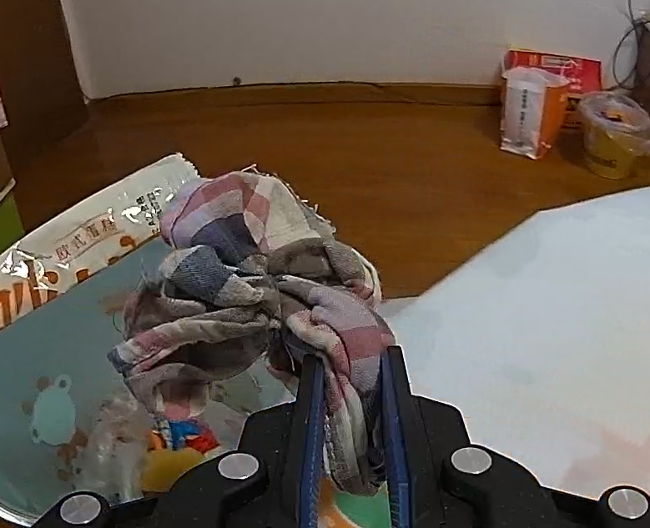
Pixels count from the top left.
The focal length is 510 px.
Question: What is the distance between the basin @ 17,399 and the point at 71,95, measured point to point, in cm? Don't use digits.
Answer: Two hundred thirteen centimetres.

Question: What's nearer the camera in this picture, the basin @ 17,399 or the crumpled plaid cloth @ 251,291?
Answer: The crumpled plaid cloth.

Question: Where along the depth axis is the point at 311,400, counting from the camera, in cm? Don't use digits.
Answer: Ten centimetres.

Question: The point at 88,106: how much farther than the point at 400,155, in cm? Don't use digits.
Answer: Fifty-eight centimetres.

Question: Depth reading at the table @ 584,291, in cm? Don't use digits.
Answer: Twenty-five centimetres.

